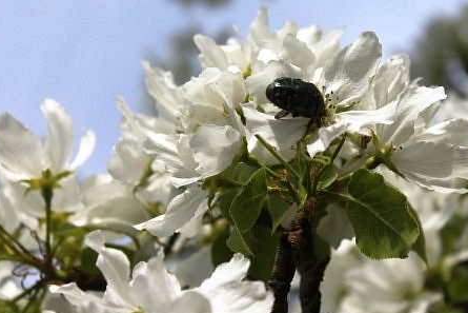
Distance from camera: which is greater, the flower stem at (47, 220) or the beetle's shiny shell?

flower stem

